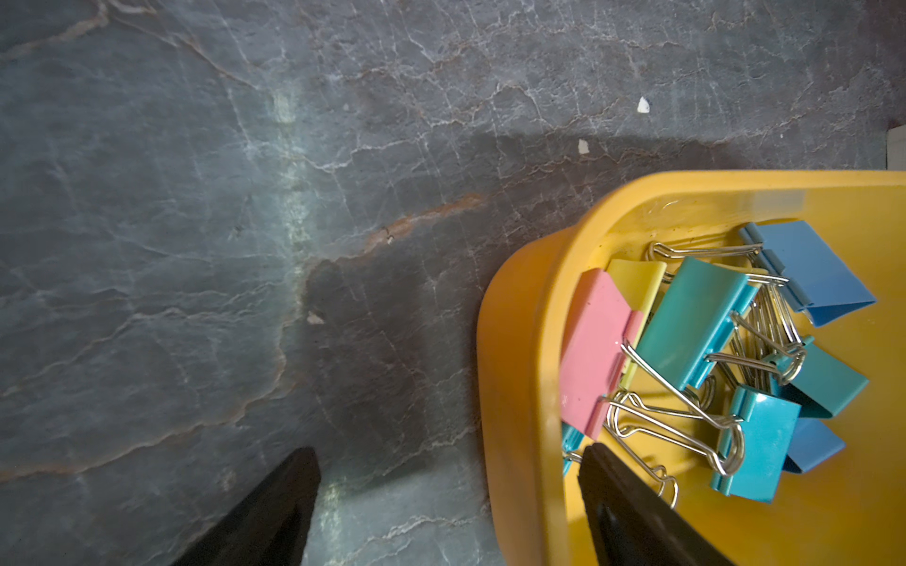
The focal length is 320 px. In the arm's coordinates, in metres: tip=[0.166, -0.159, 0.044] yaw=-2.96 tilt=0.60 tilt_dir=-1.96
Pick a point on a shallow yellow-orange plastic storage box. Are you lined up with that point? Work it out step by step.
Shallow yellow-orange plastic storage box: pixel (797, 535)
Where the gripper would land if it went straight down: (418, 412)
Gap right in the picture ≈ 0.185 m
Gap up in the picture ≈ -0.070 m
Picture right, in the arm's axes = (cos(yaw), sin(yaw)) = (cos(-2.96), sin(-2.96)) = (-0.984, -0.181)
Picture up, in the arm's axes = (-sin(yaw), cos(yaw)) = (0.181, -0.984)
Move = gap right * picture right + gap up * picture up = 0.185 * (-0.984, -0.181) + (-0.070) * (0.181, -0.984) = (-0.195, 0.035) m
New position = tip + move = (0.166, -0.159) + (-0.195, 0.035) = (-0.029, -0.124) m
Distance to move = sqrt((-0.195)^2 + 0.035^2) = 0.198 m
Lined up (within 0.02 m)? 0.198 >= 0.02, so no
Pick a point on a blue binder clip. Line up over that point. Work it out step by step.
Blue binder clip: pixel (826, 291)
Where the gripper would land if it went straight down: (418, 412)
Gap right in the picture ≈ 0.190 m
Gap up in the picture ≈ 0.045 m
Picture right, in the arm's axes = (cos(yaw), sin(yaw)) = (cos(-2.96), sin(-2.96)) = (-0.984, -0.181)
Picture up, in the arm's axes = (-sin(yaw), cos(yaw)) = (0.181, -0.984)
Move = gap right * picture right + gap up * picture up = 0.190 * (-0.984, -0.181) + 0.045 * (0.181, -0.984) = (-0.179, -0.079) m
New position = tip + move = (0.166, -0.159) + (-0.179, -0.079) = (-0.013, -0.238) m
Distance to move = sqrt((-0.179)^2 + (-0.079)^2) = 0.196 m
Lined up before moving (within 0.02 m)? 0.196 >= 0.02, so no
